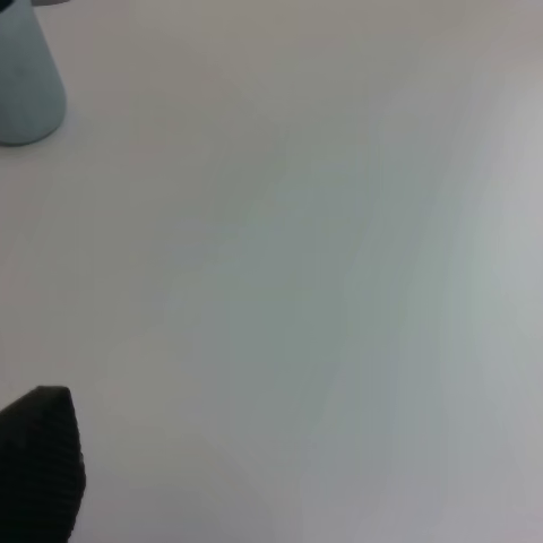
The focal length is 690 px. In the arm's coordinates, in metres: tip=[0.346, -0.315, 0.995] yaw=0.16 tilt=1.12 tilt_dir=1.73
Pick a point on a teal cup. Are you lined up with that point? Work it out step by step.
Teal cup: at (19, 79)
Where the gripper would land, going straight down: below the image
Gap right in the image ≈ -0.206 m
Gap up in the image ≈ 0.341 m
Image right, in the arm's axes = (cos(yaw), sin(yaw)) = (cos(0.16), sin(0.16)) = (0.987, 0.159)
Image up, in the arm's axes = (-sin(yaw), cos(yaw)) = (-0.159, 0.987)
Move = gap right · image right + gap up · image up = -0.206 · (0.987, 0.159) + 0.341 · (-0.159, 0.987) = (-0.258, 0.304) m
Goal = tip + move = (0.346, -0.315) + (-0.258, 0.304) = (0.088, -0.011) m
Length of the move = √((-0.258)² + 0.304²) = 0.399 m
Lined up (within 0.02 m)? 0.399 ≥ 0.02, so no
